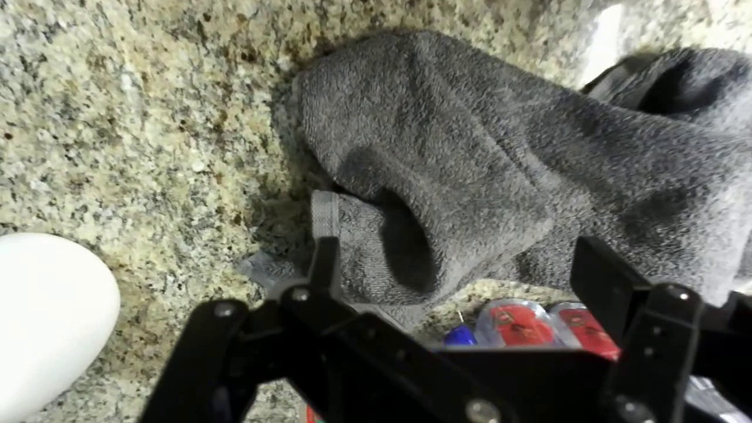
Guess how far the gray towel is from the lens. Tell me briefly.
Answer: 325 millimetres or so.
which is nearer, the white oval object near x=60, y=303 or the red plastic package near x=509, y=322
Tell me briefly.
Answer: Pretty sure it's the white oval object.
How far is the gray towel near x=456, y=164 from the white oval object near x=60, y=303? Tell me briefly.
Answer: About 303 millimetres apart.
